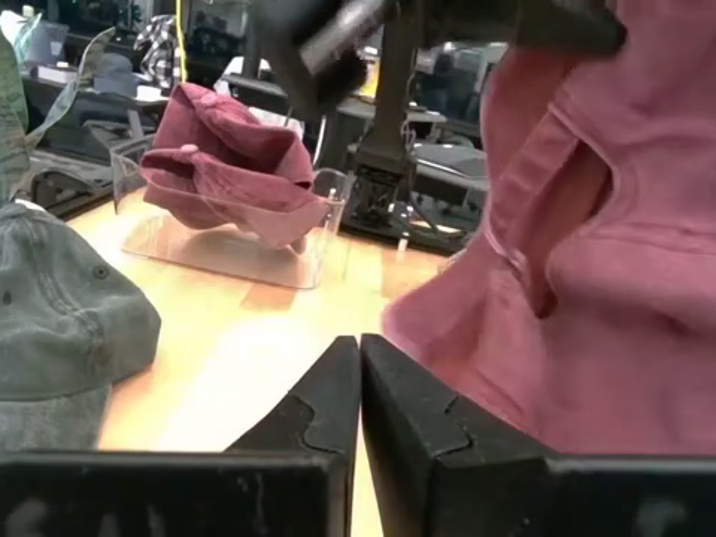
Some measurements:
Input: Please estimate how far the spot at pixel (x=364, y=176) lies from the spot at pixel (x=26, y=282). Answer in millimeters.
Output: About 540 mm
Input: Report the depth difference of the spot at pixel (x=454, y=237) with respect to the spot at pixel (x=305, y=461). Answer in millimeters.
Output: About 782 mm
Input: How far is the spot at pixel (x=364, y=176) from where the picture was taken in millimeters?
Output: About 762 mm
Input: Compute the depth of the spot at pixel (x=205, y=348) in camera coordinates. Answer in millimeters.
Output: About 402 mm
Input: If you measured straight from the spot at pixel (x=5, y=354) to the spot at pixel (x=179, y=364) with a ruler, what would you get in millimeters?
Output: About 139 mm
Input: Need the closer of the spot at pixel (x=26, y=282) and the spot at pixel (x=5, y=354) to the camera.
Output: The spot at pixel (x=5, y=354)
